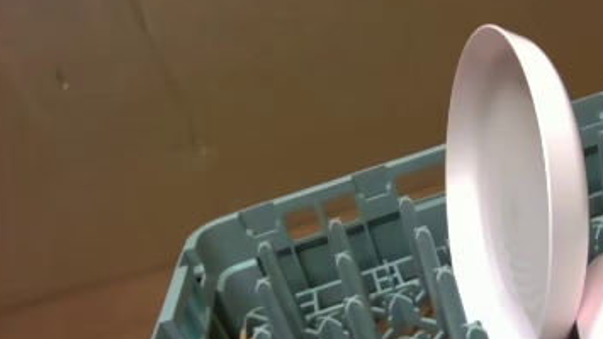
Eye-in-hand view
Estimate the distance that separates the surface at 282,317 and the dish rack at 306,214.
Approx. 0.095 meters.
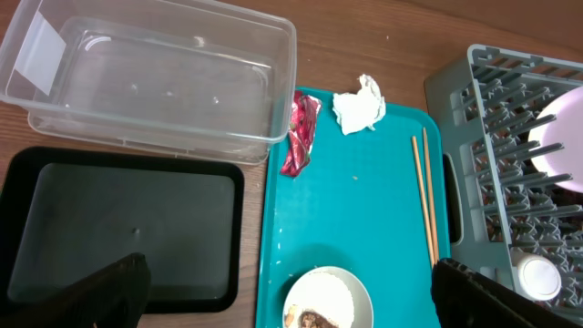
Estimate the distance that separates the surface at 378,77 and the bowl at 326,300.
Approx. 0.394 meters.
